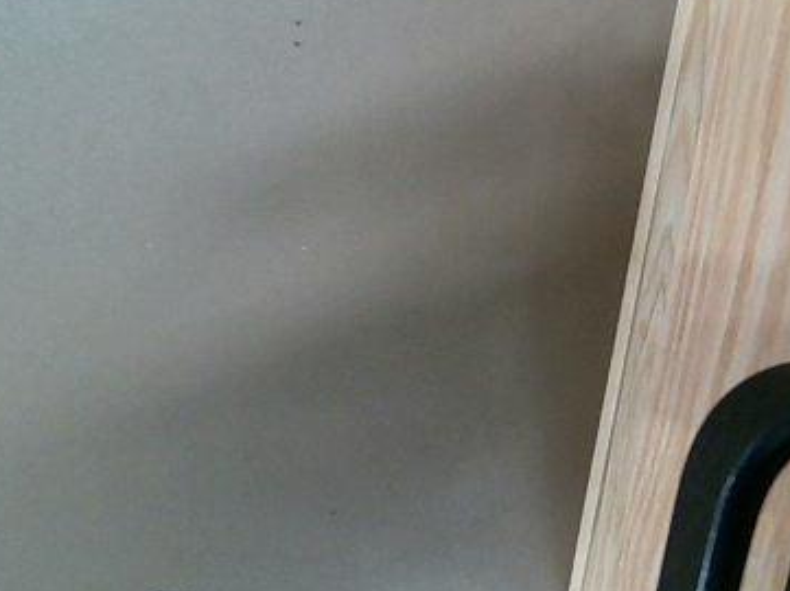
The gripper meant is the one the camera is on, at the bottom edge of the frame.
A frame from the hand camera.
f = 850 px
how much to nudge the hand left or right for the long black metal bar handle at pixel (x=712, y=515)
That's 0.045 m to the right.
